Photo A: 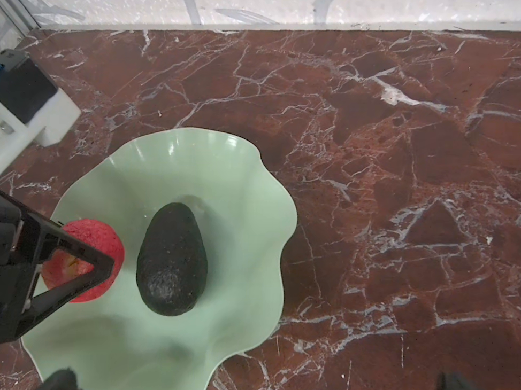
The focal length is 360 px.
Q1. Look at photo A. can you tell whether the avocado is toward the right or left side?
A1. left

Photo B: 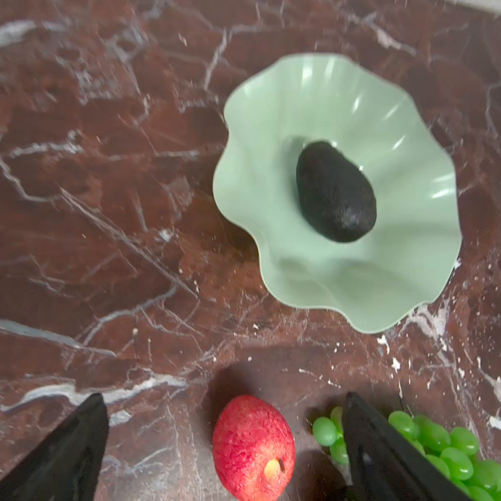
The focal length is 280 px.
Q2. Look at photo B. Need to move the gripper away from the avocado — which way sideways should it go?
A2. left

